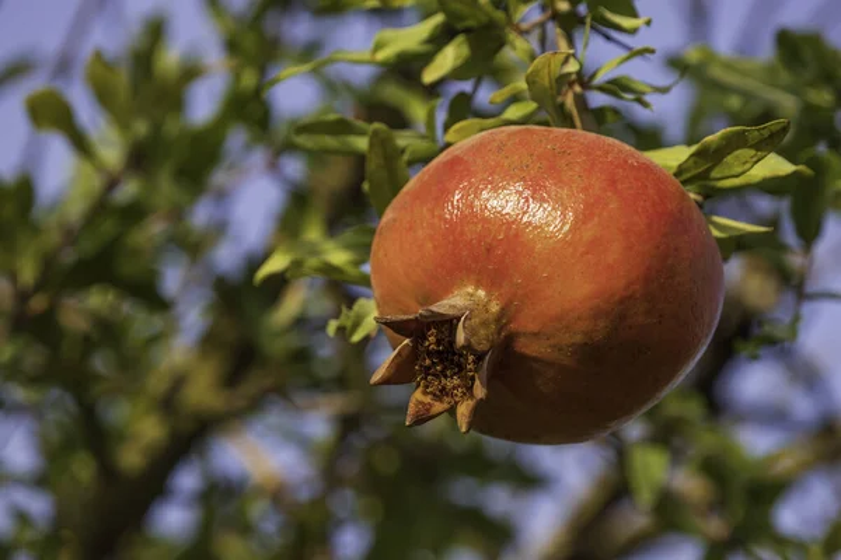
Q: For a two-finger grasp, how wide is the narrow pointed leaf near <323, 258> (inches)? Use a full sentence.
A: The real-world width of the narrow pointed leaf near <323, 258> is close to 0.4 inches.
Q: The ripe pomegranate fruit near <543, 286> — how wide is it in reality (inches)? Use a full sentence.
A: The real-world width of the ripe pomegranate fruit near <543, 286> is close to 3.2 inches.
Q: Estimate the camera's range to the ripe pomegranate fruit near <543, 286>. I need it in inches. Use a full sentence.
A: The distance between the camera and the ripe pomegranate fruit near <543, 286> comes out to 13.7 inches.
